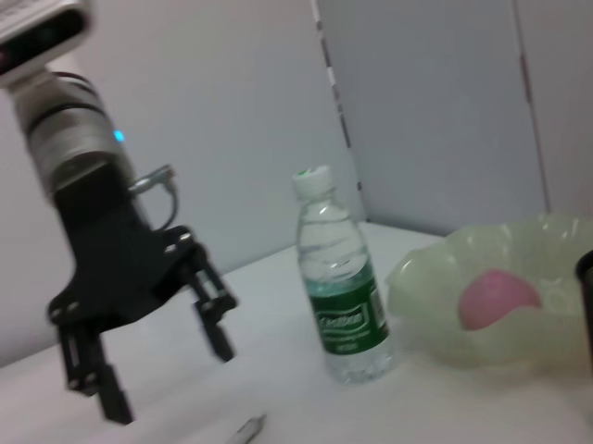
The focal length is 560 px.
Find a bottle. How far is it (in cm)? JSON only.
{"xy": [334, 259], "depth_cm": 44.3}
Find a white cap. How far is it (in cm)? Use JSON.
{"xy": [313, 182], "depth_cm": 43.3}
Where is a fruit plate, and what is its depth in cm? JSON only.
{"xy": [540, 249], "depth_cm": 54.5}
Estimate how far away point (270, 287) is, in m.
0.754
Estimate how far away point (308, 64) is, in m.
0.886
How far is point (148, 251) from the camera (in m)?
0.337
